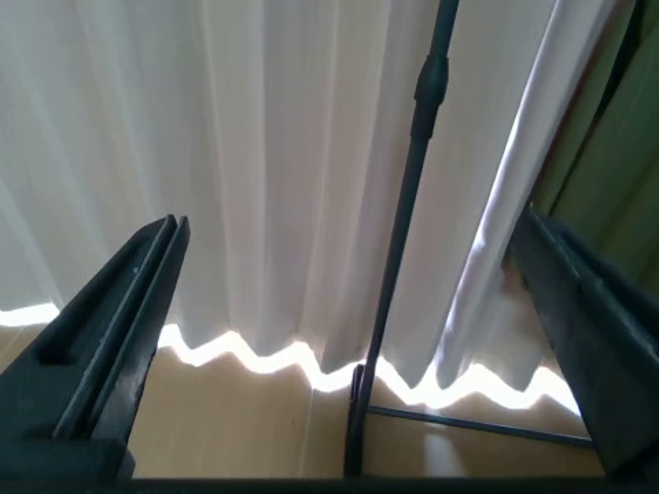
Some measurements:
The depth of the point at (194,109) is 78 centimeters.
How much farther the point at (511,390) is than the point at (323,29) from the camera: 46 centimeters.
Seen from the camera, the point at (276,74) lies at a depth of 69 centimeters.
From the lens, the point at (461,402) is about 112 centimeters away.
The camera depth at the point at (315,457) is 102 centimeters.
